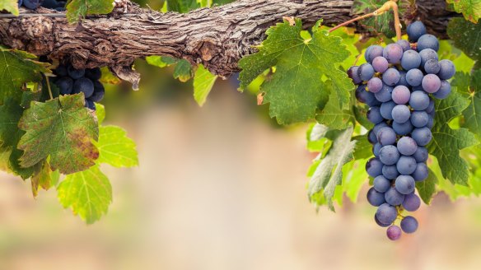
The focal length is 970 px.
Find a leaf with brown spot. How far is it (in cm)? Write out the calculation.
Pixel: (59, 134)
Opposite edges: (18, 126), (97, 139)
Apparent span = √((97 - 18)² + (139 - 126)²) = 80 px
Physical span ≈ 6.7 cm
Depth = focal length · physical span / apparent span = 970 · 6.7 / 80 = 81.2 cm
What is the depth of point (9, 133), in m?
0.817
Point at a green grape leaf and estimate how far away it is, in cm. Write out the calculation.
Pixel: (297, 71)
Opposite edges: (239, 64), (350, 80)
Apparent span = √((350 - 239)² + (80 - 64)²) = 112 px
Physical span ≈ 9.7 cm
Depth = focal length · physical span / apparent span = 970 · 9.7 / 112 = 84.0 cm
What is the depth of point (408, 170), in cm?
80.7
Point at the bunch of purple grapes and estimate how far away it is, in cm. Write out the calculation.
Pixel: (400, 120)
Opposite edges: (390, 239), (412, 23)
Apparent span = √((412 - 390)² + (239 - 23)²) = 217 px
Physical span ≈ 18.3 cm
Depth = focal length · physical span / apparent span = 970 · 18.3 / 217 = 81.8 cm
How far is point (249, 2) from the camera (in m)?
0.854
